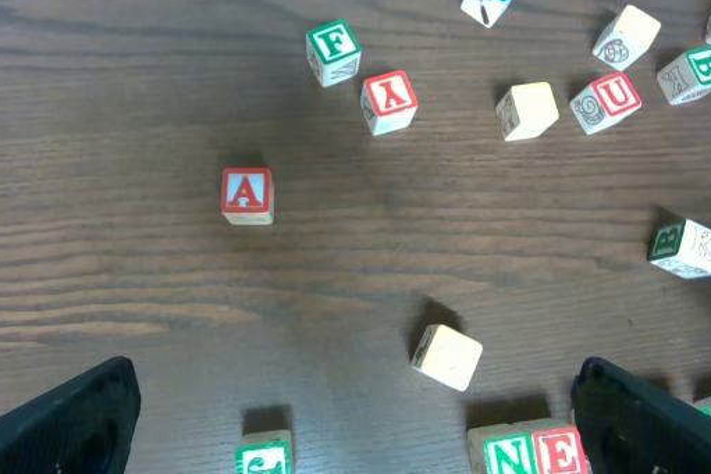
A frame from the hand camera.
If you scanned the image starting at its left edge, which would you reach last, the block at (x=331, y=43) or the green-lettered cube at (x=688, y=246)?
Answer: The green-lettered cube
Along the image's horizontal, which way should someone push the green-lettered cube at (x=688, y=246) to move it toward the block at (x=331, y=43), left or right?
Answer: Left
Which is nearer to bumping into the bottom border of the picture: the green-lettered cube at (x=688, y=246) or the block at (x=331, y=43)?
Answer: The green-lettered cube
